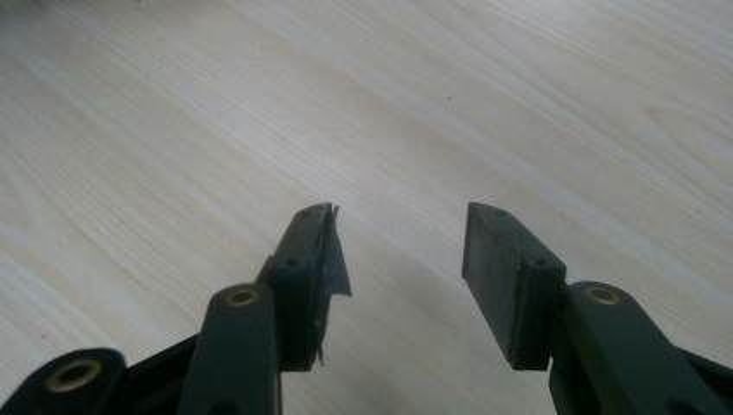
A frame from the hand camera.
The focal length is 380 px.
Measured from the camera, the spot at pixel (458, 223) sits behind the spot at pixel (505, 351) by 6.8 cm.
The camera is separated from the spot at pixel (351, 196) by 15.3 cm.
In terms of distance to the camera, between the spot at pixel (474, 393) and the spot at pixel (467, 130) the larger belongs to the spot at pixel (467, 130).
